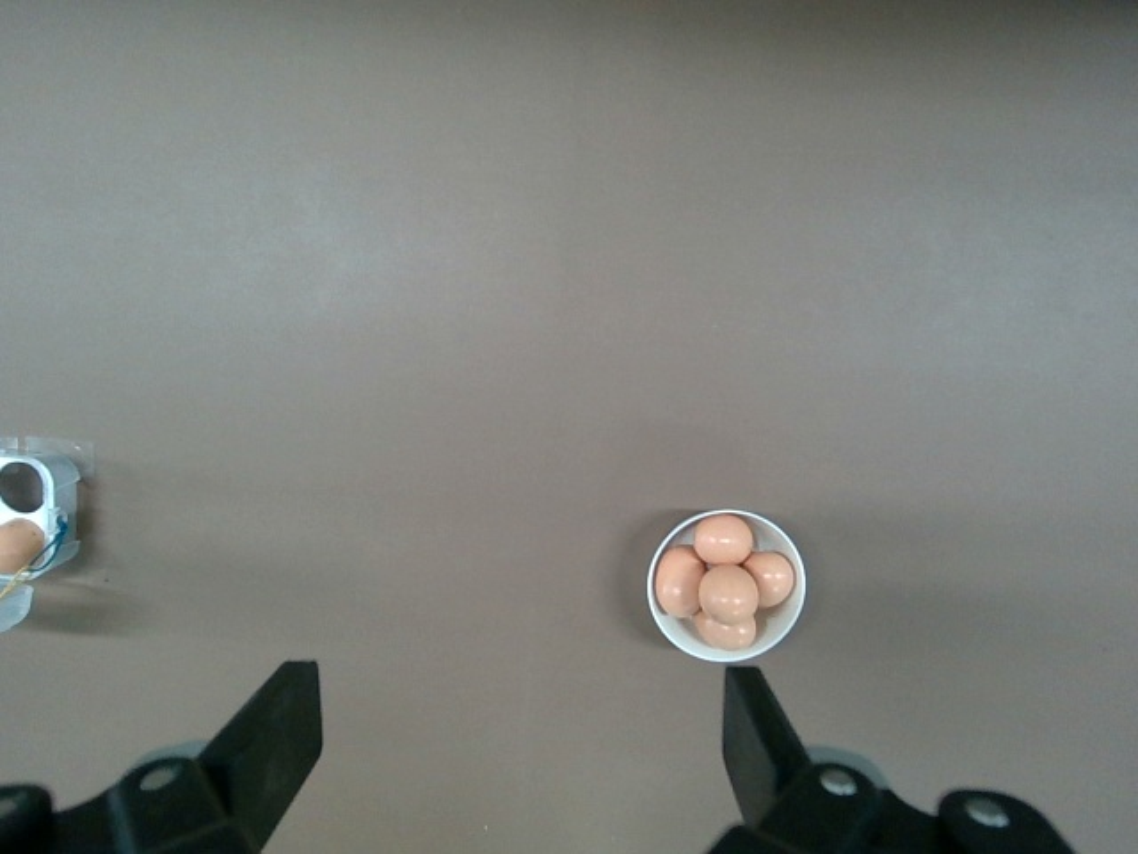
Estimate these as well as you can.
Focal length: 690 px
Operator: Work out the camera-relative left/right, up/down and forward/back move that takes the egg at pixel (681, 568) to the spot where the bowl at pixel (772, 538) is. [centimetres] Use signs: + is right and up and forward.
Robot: 7, 2, 1
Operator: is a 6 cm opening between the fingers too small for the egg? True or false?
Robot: false
